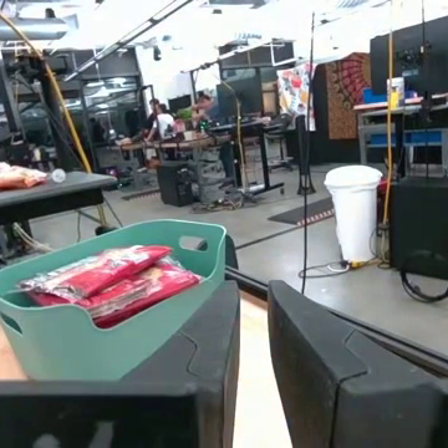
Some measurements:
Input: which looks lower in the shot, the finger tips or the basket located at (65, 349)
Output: The basket located at (65, 349)
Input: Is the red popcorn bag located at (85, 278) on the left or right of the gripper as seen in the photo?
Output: Left
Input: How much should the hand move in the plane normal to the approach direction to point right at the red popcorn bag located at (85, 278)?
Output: Left: 156 mm; down: 150 mm
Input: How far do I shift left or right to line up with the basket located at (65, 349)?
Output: Left: 158 mm
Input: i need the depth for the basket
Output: About 381 mm
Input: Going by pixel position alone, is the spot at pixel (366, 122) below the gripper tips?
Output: No
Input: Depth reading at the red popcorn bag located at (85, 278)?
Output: About 434 mm
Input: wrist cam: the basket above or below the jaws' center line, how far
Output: Down: 188 mm
